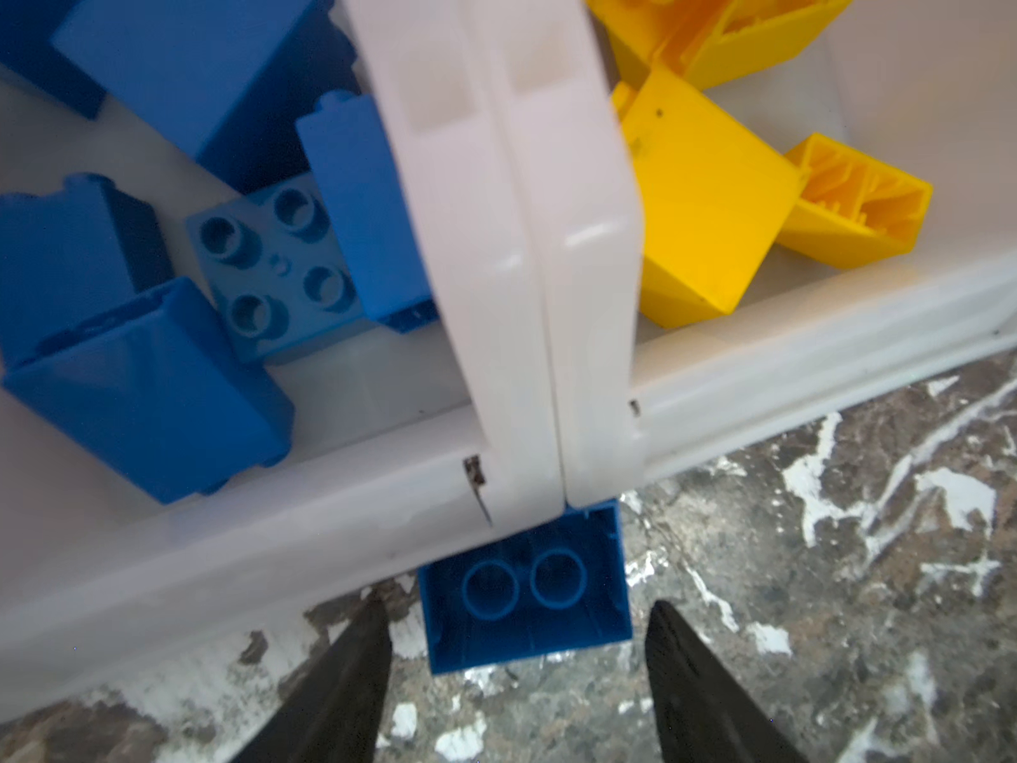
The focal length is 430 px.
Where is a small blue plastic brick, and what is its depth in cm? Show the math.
Location: (533, 594)
Edge pixels: (423, 604), (624, 569)
Size in the image = √((624 − 423)² + (604 − 569)²) = 204 px
Real size ≈ 4.7 cm
Distance from the camera = focal length × real size / size in the image = 430 × 4.7 / 204 = 9.9 cm
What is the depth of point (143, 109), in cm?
7.9
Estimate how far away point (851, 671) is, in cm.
12.9
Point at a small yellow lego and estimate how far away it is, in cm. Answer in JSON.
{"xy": [855, 218], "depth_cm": 9.8}
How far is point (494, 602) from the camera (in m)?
0.10
